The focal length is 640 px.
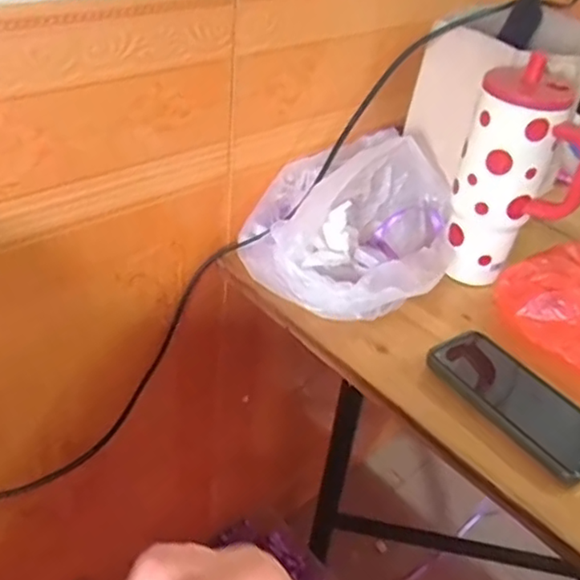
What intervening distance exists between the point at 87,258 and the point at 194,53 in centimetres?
21.1

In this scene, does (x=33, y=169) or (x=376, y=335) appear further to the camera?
(x=376, y=335)

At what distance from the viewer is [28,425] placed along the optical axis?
0.664m

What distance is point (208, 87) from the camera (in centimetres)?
59.7

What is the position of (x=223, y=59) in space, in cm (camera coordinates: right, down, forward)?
(-6.2, -21.3, 59.2)

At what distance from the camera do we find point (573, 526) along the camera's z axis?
47.2 cm

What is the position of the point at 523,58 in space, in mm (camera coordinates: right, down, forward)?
(230, -229, 628)

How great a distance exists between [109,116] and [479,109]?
34.4 centimetres

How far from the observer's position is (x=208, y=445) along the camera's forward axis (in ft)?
3.085

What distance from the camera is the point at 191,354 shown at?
79.3cm

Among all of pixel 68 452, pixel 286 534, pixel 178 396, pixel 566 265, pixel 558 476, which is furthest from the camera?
pixel 286 534

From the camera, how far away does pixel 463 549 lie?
3.524ft

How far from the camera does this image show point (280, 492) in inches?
42.95

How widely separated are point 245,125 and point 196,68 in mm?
89

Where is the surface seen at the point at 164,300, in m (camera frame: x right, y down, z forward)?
(-0.137, 0.011, 0.698)

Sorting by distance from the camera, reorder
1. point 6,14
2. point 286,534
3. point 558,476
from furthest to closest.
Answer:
point 286,534, point 558,476, point 6,14

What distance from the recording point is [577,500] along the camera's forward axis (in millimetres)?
488

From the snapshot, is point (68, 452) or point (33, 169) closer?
point (33, 169)

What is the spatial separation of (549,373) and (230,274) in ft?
1.093

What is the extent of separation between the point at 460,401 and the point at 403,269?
133 mm

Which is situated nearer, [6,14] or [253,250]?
[6,14]

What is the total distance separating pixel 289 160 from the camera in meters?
0.716

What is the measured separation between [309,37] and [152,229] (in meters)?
0.254
